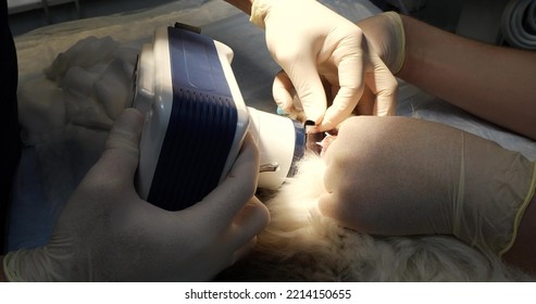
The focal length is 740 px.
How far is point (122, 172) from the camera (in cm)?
50.7
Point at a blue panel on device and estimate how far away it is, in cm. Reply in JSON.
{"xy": [194, 123], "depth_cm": 51.0}
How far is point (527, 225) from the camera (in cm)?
55.4
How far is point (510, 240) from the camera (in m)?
0.559
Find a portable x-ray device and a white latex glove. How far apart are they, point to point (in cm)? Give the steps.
Portable x-ray device: at (200, 122), depth: about 51.2 cm
White latex glove: at (145, 226), depth: about 50.4 cm
Offset in the image plane: about 8.0 cm
Depth offset = 51.2 - 50.4 = 0.8 cm
Total distance = sqrt(offset in the image plane^2 + depth offset^2) = sqrt(8.0^2 + 0.8^2) = 8.0 cm
